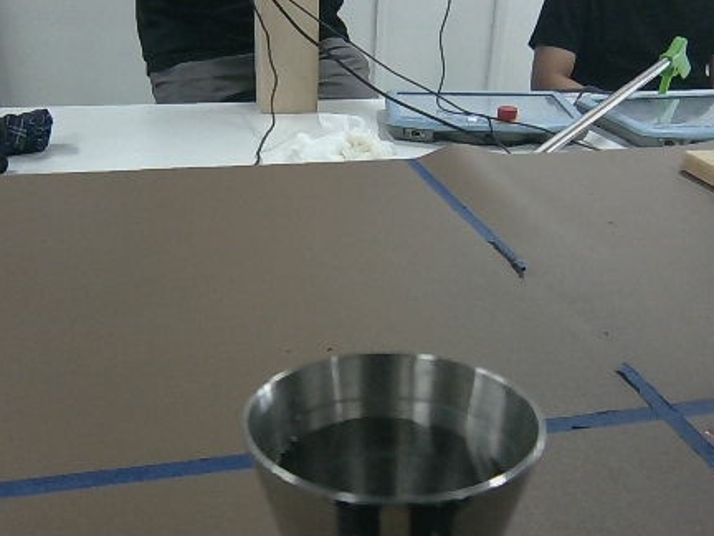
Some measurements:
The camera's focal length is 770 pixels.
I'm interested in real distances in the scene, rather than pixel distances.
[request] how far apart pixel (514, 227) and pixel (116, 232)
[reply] Best guess: 0.287 m.
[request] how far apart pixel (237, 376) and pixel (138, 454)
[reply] Best guess: 0.070 m.
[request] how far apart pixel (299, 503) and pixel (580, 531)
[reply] Best guess: 0.214 m.
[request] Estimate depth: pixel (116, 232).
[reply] Maybe 0.534 m.
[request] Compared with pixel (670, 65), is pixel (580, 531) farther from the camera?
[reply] no
